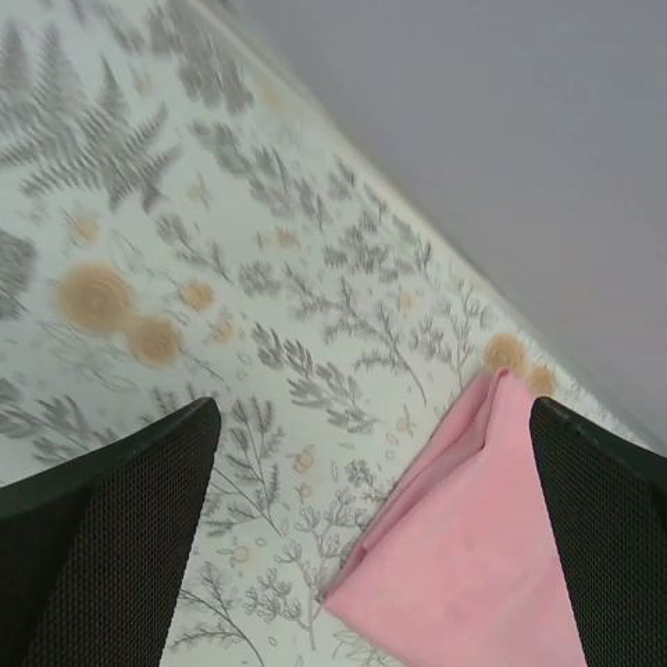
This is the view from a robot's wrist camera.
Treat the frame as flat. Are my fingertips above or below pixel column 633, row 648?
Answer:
Above.
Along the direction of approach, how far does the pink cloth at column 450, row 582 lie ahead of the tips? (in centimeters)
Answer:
Approximately 3.4 cm.
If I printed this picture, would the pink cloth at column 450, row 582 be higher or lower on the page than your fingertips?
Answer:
Lower.
